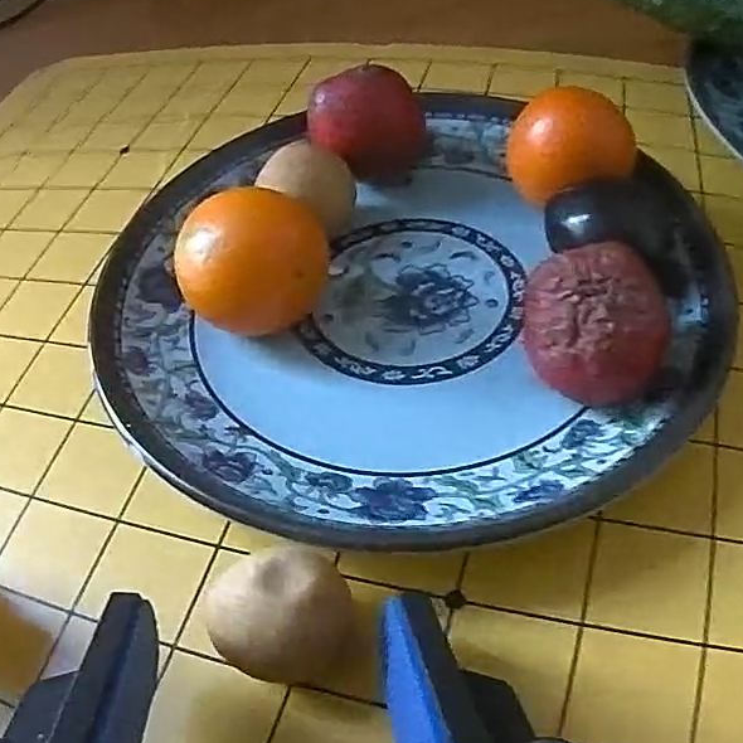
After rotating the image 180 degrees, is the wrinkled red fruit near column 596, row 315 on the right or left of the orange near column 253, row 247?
Left.

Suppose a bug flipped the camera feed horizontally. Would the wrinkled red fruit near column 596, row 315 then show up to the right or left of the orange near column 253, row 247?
Left.

